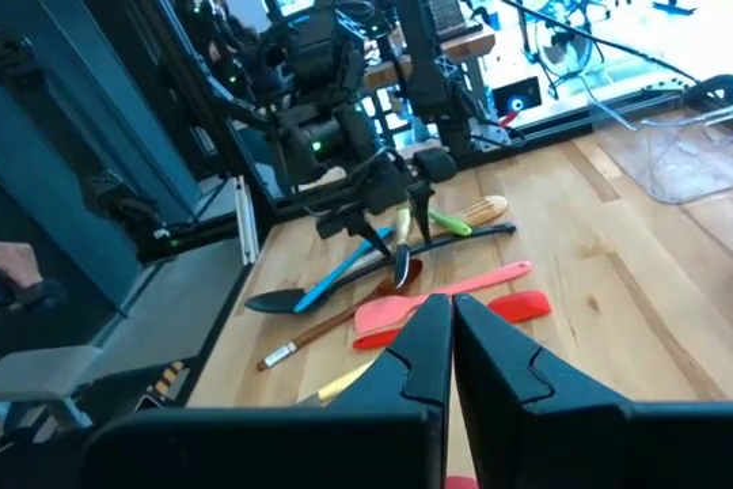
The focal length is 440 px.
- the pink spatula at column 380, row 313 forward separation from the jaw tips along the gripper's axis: 34.7 centimeters
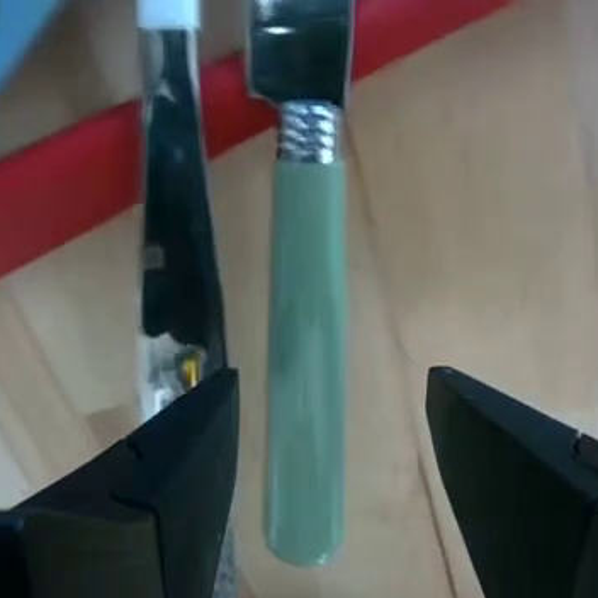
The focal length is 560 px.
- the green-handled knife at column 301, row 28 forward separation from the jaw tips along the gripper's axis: 0.5 centimeters
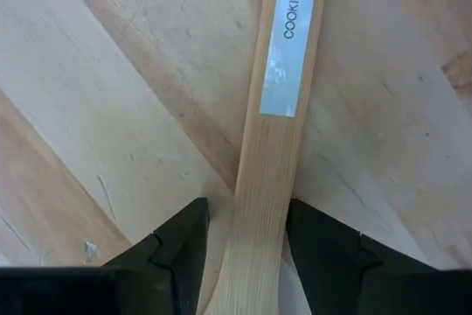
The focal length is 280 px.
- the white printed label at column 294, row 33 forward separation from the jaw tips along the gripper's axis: 0.6 centimeters
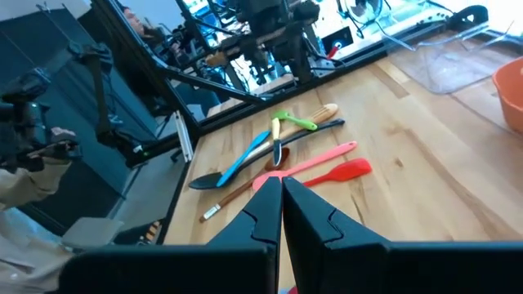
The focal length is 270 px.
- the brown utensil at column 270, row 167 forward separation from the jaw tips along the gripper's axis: 38.7 centimeters
